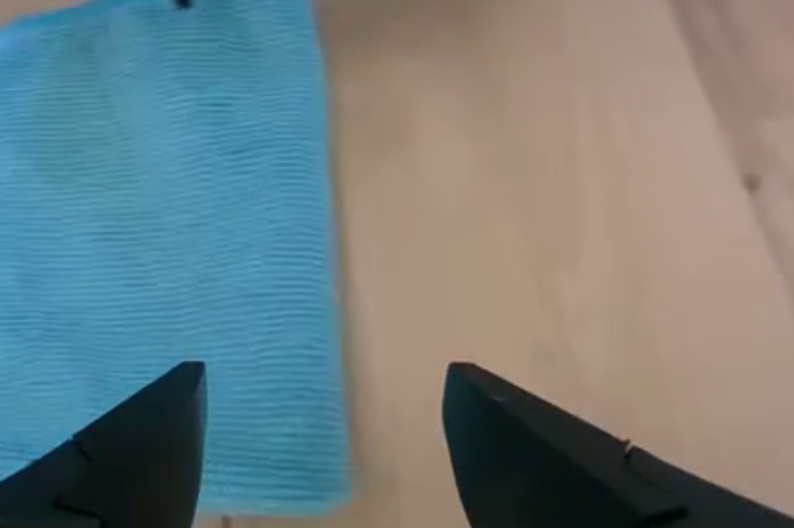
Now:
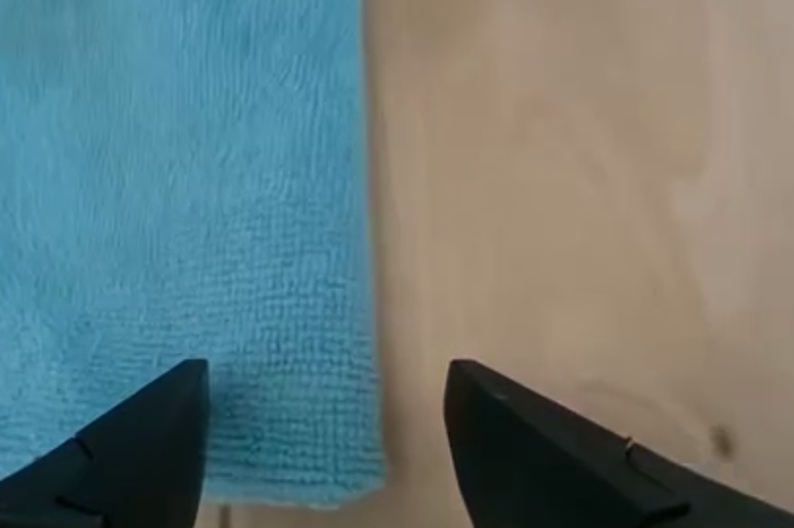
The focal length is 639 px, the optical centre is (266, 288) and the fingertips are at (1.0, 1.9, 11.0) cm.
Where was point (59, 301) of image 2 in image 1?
[90, 358]
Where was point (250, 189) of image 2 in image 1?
[245, 270]
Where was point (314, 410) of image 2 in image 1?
[298, 443]
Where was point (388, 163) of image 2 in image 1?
[349, 253]
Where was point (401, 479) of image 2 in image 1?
[367, 502]
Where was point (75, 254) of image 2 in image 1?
[100, 319]
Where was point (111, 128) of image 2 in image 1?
[128, 214]
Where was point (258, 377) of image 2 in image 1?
[253, 419]
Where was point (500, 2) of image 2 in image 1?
[428, 122]
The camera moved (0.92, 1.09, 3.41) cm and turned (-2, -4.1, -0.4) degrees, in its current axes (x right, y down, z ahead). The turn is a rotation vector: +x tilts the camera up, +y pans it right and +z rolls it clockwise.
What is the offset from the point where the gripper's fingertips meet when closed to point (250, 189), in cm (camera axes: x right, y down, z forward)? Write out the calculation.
Match in image 1: (245, 270)
Lens distortion: small
With the camera's turn undone = (245, 270) rotated by (2, 4.1, 0.4) degrees = (291, 248)
Parallax in y = 248 − 189 = 59 px
Pixels from centre = 248 − 288 = -40 px
Depth = (focal length × move down − pixels from centre × move ahead) ÷ parallax = (639 × 1.09 − (-40) × 3.41) ÷ 59 = (696.51 − (-136.4)) ÷ 59 = 832.91 ÷ 59 = 14.1 cm
Right of the camera = (x − centre x) × depth ÷ focal length = (250 − 266) × 14.1 ÷ 639 = -0.4 cm
Down from the camera = (y − centre y) × depth ÷ focal length = (189 − 288) × 14.1 ÷ 639 = -2.2 cm
From the fingertips = (right, down, depth) − fingertips = (-0.4, -2.2, 14.1) − (1.0, 1.9, 11.0) = (-1.4, -4.1, 3.1) cm
If I closed now, would that point be between the fingertips? no
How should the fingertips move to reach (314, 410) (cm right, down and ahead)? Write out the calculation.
Match in image 1: (298, 443)
Lens distortion: small
With the camera's turn undone = (298, 443) rotated by (2, 4.1, 0.4) degrees = (343, 421)
Parallax in x = 343 − 314 = 29 px
Pixels from centre = 343 − 266 = 77 px
Depth = (focal length × move right − pixels from centre × move ahead) ÷ parallax = (639 × 0.92 − 77 × 3.41) ÷ 29 = (587.88 − 262.57) ÷ 29 = 325.31 ÷ 29 = 11.2 cm
Right of the camera = (x − centre x) × depth ÷ focal length = (314 − 266) × 11.2 ÷ 639 = 0.8 cm
Down from the camera = (y − centre y) × depth ÷ focal length = (410 − 288) × 11.2 ÷ 639 = 2.1 cm
From the fingertips = (right, down, depth) − fingertips = (0.8, 2.1, 11.2) − (1.0, 1.9, 11.0) = (-0.2, 0.2, 0.2) cm
If I closed now, would that point be between the fingertips? yes
